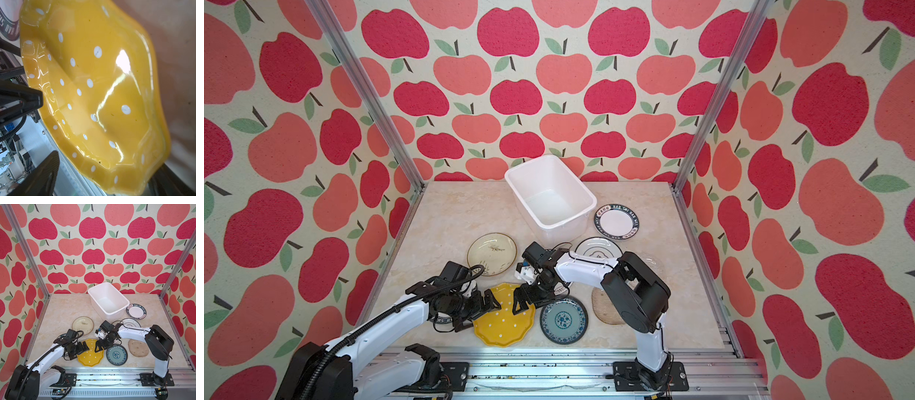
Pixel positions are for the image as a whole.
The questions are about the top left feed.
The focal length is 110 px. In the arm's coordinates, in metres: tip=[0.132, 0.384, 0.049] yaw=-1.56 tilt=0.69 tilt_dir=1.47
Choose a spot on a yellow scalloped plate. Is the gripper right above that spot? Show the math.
Yellow scalloped plate: at (95, 85)
Where the gripper would land: (114, 139)
Gap right in the picture ≈ -0.021 m
Gap up in the picture ≈ 0.050 m
Picture right, in the arm's axes = (cos(yaw), sin(yaw)) = (cos(-1.56), sin(-1.56)) = (0.011, -1.000)
Picture up, in the arm's axes = (-sin(yaw), cos(yaw)) = (1.000, 0.011)
Move = gap right * picture right + gap up * picture up = -0.021 * (0.011, -1.000) + 0.050 * (1.000, 0.011) = (0.050, 0.022) m
Goal = tip + move = (0.132, 0.384) + (0.050, 0.022) = (0.182, 0.406) m
Length of the move = sqrt(0.050^2 + 0.022^2) = 0.055 m
Lined up (within 0.02 m)? 0.055 >= 0.02, so no
